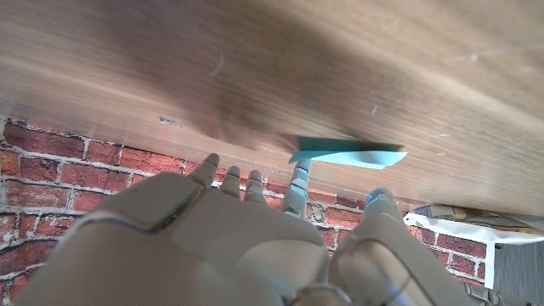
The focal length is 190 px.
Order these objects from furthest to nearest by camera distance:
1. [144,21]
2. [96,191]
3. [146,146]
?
[96,191], [146,146], [144,21]

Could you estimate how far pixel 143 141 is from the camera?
0.386 m

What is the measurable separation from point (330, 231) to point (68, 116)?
0.713 m

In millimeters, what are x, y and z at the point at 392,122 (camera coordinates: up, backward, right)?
(16, -89, 55)

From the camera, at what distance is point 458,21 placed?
0.041 m

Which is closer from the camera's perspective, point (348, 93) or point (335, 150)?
point (348, 93)

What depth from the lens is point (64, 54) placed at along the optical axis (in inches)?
3.69

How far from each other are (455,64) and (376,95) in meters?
0.023

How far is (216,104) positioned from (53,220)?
2.542 ft

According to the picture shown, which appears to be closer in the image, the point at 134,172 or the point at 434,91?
the point at 434,91

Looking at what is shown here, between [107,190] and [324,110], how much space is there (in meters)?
0.750

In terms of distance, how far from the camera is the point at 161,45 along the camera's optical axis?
0.070 meters

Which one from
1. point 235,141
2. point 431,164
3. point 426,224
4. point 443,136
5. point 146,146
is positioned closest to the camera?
point 443,136

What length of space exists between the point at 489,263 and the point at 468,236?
0.798 metres

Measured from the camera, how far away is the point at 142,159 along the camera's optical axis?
610mm

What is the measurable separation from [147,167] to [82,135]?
0.205 metres

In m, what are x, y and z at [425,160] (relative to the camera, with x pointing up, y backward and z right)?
(0.000, -0.130, 0.103)

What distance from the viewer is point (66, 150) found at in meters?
0.574

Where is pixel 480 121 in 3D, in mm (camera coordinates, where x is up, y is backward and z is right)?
(14, -74, 80)

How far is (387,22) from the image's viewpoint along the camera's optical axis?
1.74 inches

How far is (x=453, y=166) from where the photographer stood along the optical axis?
0.130 m

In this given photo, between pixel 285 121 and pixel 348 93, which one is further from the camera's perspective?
pixel 285 121

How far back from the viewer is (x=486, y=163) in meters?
0.113
